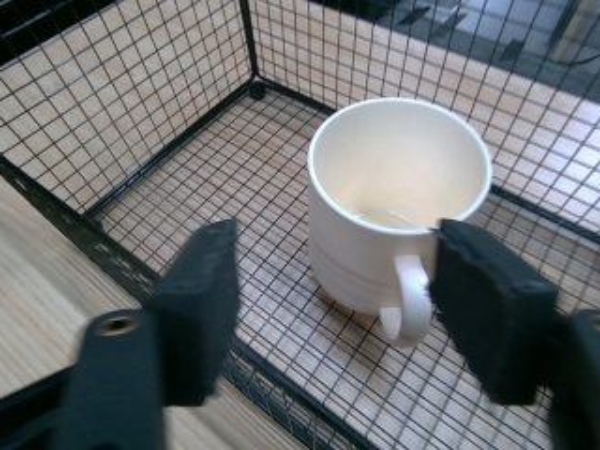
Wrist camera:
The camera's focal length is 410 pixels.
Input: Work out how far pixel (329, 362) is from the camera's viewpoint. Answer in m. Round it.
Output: 0.23 metres
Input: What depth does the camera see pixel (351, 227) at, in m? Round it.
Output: 0.17 metres
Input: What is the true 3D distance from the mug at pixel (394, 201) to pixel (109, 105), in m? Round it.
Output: 0.27 metres
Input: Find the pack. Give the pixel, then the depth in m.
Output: not in frame
